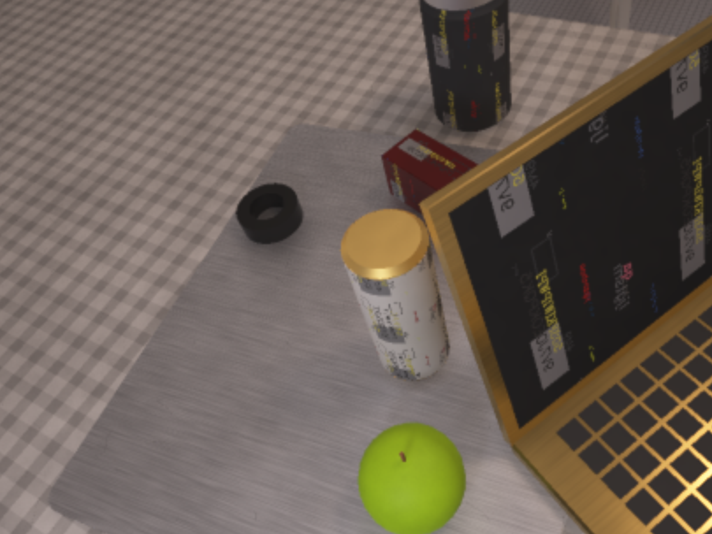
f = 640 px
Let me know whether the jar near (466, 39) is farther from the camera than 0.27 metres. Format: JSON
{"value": true}
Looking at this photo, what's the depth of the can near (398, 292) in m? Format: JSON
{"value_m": 0.375}
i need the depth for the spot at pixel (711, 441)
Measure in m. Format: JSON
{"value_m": 0.382}
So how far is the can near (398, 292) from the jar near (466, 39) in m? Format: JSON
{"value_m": 0.262}
